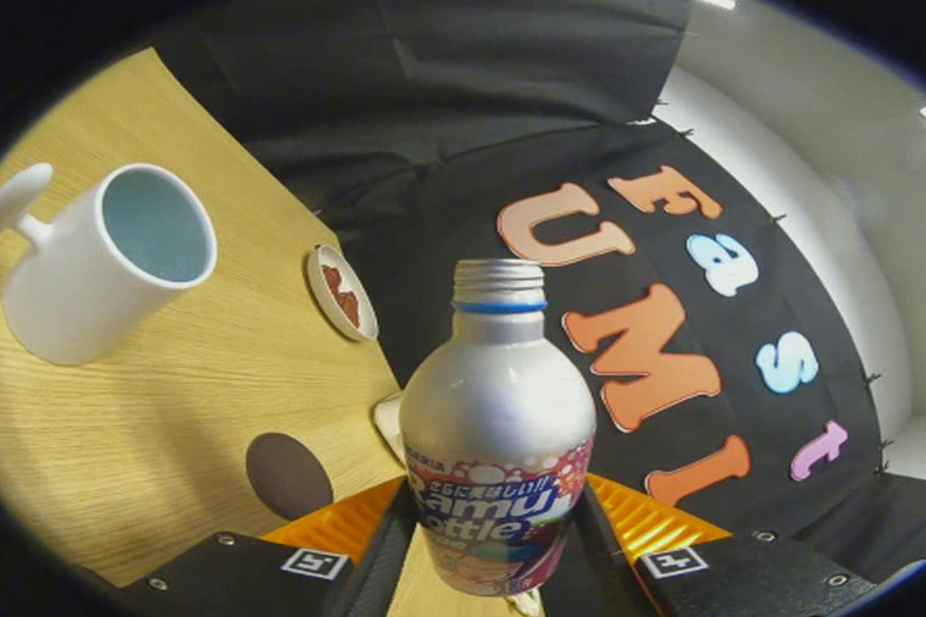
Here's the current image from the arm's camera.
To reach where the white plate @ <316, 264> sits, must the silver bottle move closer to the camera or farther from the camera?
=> farther
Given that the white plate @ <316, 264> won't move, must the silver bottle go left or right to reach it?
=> left
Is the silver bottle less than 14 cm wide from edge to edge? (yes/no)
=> yes
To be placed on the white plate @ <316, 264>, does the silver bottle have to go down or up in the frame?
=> up
